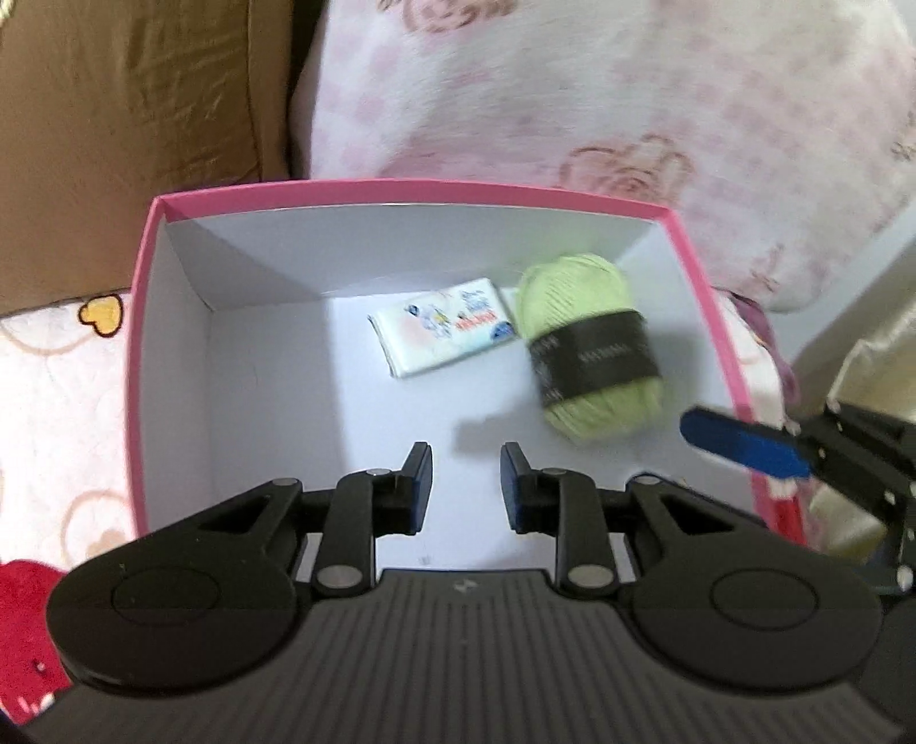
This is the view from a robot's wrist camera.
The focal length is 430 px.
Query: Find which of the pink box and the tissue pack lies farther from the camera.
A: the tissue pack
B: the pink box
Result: A: the tissue pack
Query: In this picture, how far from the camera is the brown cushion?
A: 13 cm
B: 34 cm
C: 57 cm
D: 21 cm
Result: A: 13 cm
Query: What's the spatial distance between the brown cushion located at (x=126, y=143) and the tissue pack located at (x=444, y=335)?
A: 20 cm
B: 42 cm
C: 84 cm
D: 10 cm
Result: A: 20 cm
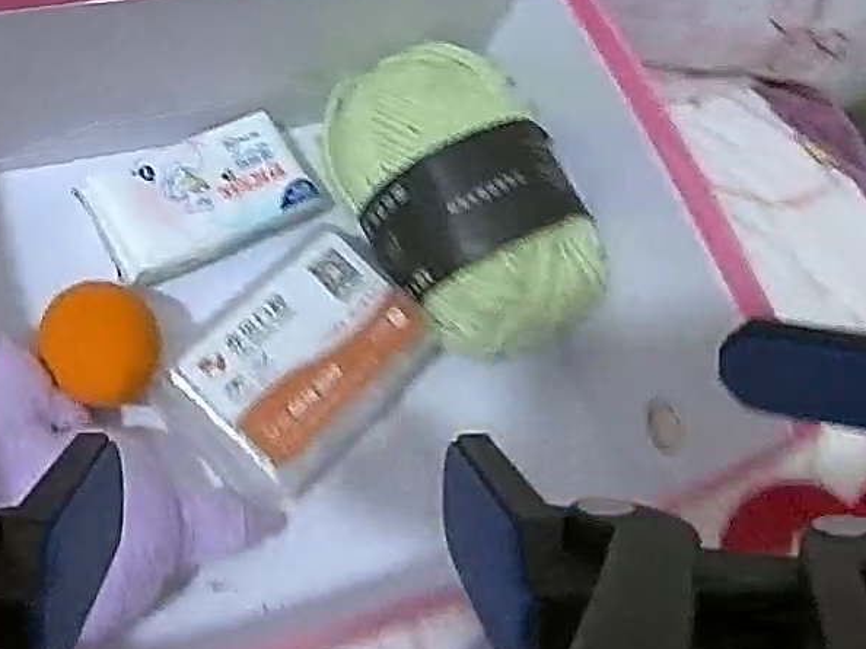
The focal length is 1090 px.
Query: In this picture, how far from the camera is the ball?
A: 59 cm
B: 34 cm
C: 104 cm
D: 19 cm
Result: B: 34 cm
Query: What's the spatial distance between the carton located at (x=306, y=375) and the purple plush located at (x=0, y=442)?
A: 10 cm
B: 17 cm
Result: A: 10 cm
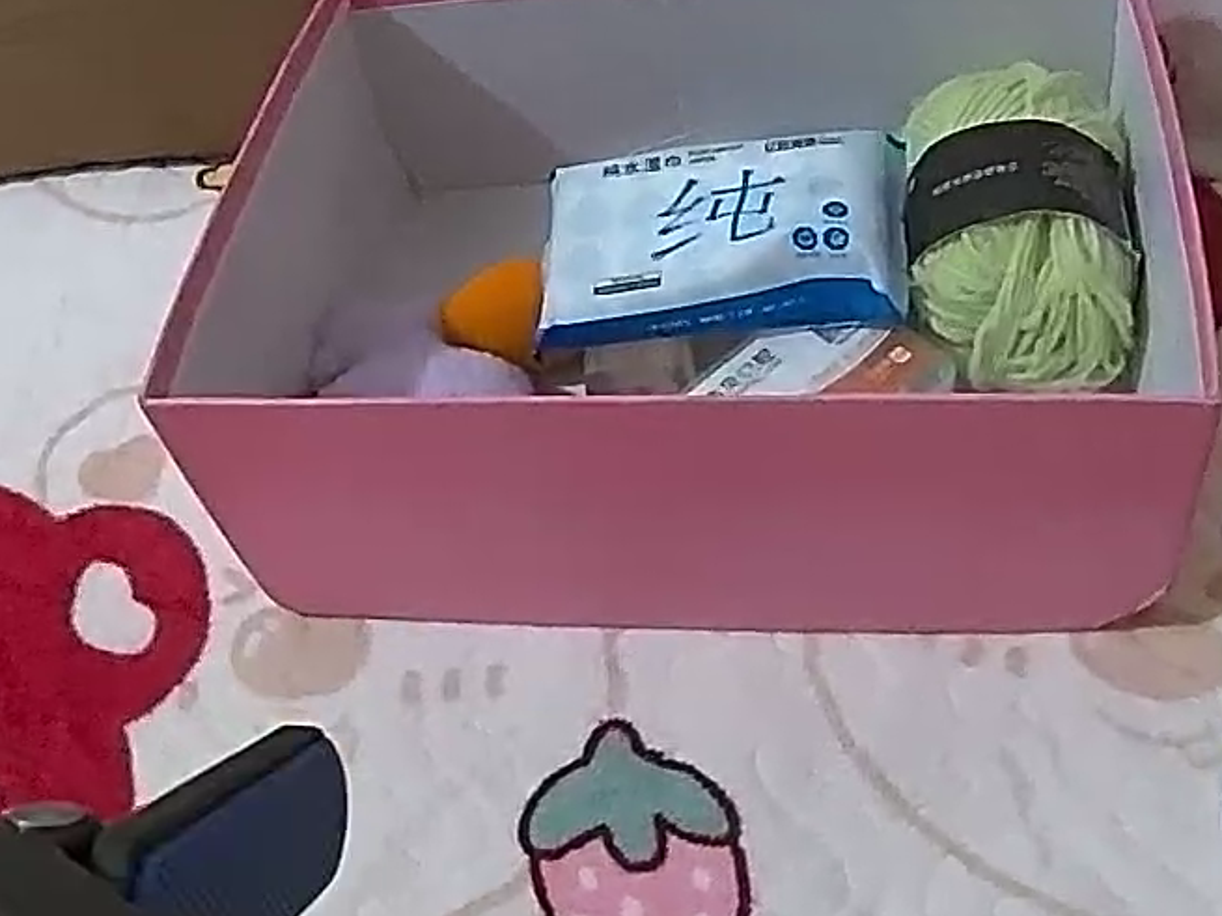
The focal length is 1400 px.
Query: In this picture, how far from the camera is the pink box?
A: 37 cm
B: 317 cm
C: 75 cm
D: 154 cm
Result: A: 37 cm
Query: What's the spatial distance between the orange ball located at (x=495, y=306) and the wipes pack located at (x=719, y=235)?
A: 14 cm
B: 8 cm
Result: B: 8 cm
